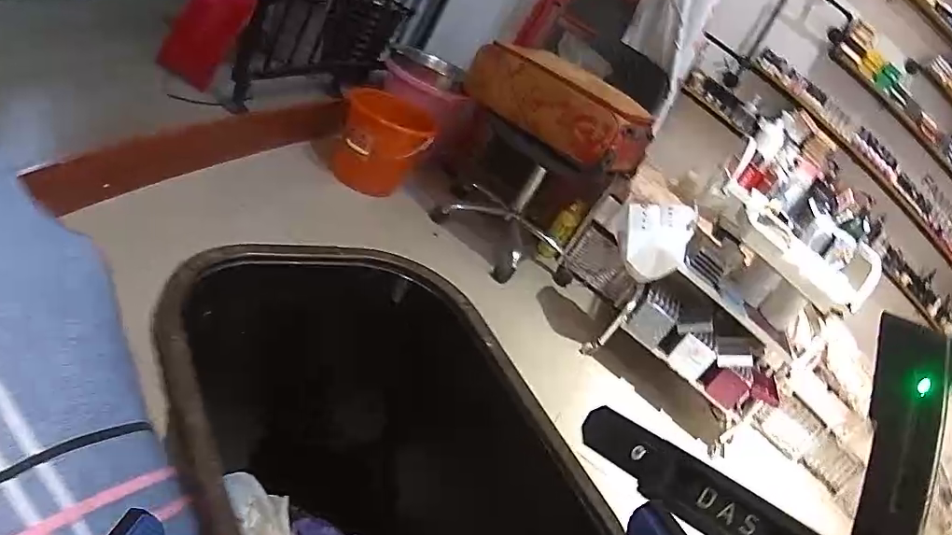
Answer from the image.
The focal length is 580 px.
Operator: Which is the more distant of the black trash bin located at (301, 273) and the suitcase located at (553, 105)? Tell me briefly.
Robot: That would be the suitcase.
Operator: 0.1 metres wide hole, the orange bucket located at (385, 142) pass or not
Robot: Nope.
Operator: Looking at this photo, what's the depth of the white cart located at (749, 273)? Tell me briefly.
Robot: It's roughly 1.41 metres from the lens.
